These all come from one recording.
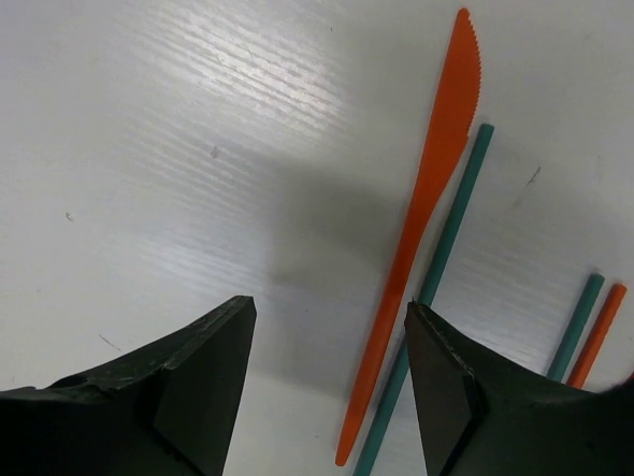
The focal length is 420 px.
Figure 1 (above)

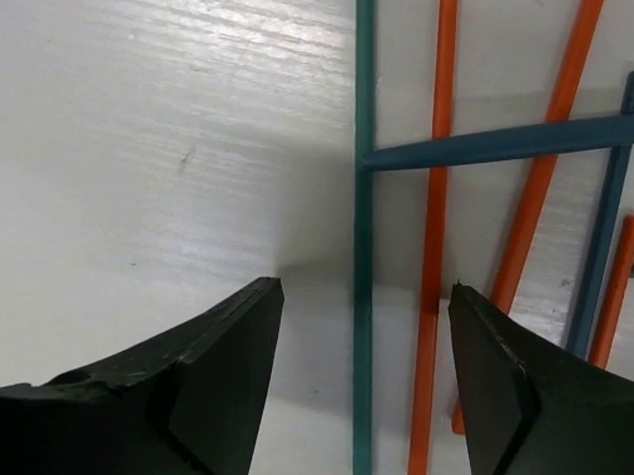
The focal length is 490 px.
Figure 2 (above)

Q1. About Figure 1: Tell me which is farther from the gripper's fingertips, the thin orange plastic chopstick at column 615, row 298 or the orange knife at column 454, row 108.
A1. thin orange plastic chopstick

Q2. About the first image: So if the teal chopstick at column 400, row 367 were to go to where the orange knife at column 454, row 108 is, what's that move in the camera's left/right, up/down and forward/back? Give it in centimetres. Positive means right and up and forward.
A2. +1.3, +9.6, -4.0

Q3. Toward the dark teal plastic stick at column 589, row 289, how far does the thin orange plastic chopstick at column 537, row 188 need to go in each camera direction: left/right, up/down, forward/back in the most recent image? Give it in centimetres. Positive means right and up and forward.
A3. +1.9, -2.9, +1.0

